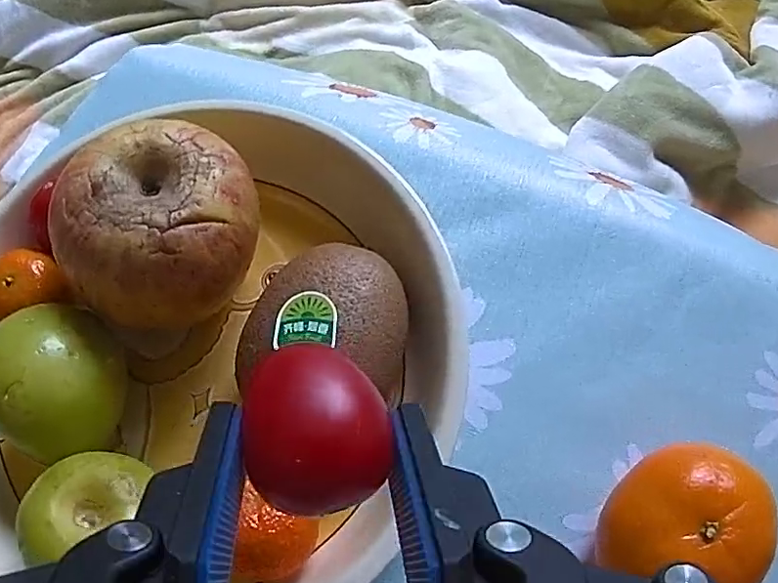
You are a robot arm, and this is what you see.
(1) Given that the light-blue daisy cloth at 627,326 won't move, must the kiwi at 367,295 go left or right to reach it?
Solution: Right
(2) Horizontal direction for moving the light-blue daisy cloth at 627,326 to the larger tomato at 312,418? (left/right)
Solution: Left
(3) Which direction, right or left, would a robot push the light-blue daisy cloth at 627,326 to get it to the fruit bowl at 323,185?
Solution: Left
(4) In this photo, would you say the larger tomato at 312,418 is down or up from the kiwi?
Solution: Down
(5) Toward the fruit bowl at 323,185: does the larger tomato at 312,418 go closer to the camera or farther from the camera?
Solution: Farther
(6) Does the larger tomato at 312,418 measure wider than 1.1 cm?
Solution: Yes
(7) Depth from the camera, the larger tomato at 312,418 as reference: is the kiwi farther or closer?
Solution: Farther
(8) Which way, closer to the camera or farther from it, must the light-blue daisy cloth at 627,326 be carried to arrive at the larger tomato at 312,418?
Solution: Closer
